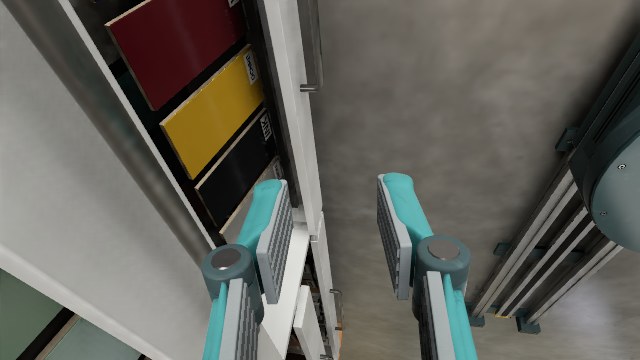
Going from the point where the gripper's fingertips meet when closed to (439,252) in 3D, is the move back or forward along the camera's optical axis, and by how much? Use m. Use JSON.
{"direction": "back", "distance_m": 0.038}

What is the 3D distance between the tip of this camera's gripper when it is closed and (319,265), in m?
0.788

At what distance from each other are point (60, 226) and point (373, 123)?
0.681 metres

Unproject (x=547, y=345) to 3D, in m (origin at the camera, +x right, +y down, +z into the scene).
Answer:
(1.029, 0.749, 1.575)

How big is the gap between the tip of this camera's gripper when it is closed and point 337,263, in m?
1.200

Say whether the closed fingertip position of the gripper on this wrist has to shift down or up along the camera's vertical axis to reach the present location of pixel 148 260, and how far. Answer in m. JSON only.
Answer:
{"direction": "down", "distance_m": 0.031}

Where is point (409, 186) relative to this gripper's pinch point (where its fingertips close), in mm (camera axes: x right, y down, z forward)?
(28, -14, -4)

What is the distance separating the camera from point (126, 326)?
0.187 meters

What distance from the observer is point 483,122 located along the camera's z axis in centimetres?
72.2

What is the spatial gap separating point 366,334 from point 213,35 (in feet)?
5.818

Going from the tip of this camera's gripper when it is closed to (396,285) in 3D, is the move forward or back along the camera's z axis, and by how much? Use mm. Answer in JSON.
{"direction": "back", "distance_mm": 22}

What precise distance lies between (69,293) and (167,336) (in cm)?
9.2

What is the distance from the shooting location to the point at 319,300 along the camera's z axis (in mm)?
1247

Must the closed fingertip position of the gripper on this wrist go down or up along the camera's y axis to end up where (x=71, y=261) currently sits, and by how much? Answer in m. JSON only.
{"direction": "down", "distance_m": 0.019}

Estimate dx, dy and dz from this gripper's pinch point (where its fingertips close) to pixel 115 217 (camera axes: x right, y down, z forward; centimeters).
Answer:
(-10.8, 0.3, 3.9)

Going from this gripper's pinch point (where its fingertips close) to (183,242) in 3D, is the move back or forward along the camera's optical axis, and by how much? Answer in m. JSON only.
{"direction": "forward", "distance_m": 0.043}

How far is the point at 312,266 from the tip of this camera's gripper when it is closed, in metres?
0.944

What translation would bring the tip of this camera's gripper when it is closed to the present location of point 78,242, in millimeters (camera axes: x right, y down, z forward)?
(-112, 11, 18)

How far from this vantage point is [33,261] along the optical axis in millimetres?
134

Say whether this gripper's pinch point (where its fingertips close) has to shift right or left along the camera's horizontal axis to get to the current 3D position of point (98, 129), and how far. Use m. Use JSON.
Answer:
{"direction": "left", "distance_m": 0.083}
